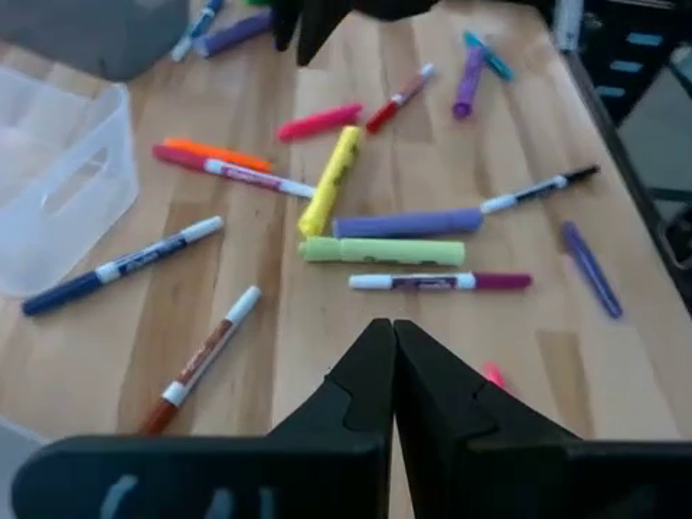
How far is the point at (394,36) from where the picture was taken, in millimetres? around 541 millimetres
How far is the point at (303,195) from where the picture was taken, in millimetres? around 375 millimetres
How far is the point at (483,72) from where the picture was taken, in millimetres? around 519 millimetres
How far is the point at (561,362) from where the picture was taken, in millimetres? around 317 millimetres
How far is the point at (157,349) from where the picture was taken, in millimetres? around 290 millimetres
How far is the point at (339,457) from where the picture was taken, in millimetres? around 34 millimetres
